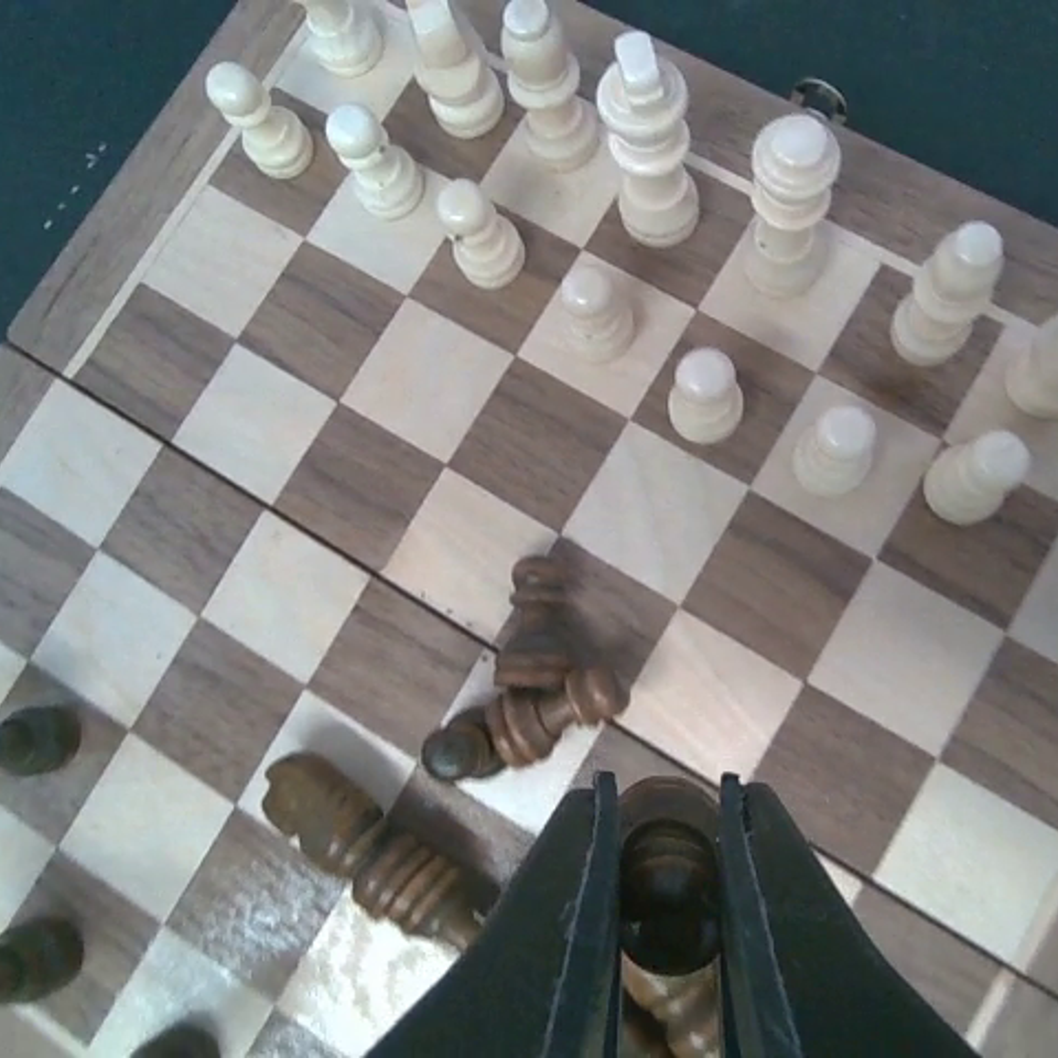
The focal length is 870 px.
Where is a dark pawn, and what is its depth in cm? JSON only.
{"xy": [36, 739], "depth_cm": 18.4}
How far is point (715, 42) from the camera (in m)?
0.230
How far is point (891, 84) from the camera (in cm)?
22.4
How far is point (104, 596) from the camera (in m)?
0.197
